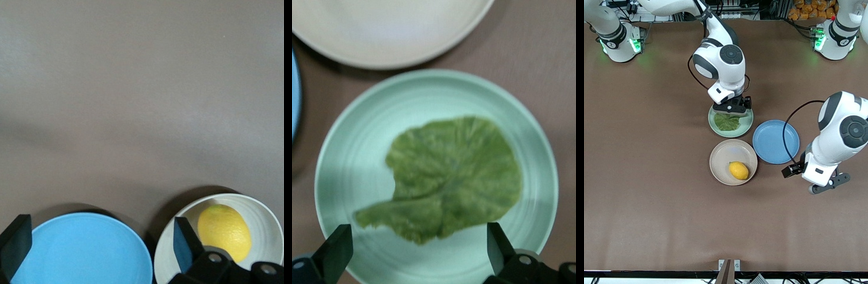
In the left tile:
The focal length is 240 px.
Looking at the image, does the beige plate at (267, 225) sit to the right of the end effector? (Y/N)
Y

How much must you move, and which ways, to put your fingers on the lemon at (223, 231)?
0.141 m to the right, then 0.068 m down, then 0.132 m forward

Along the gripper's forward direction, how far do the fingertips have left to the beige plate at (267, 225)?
0.183 m

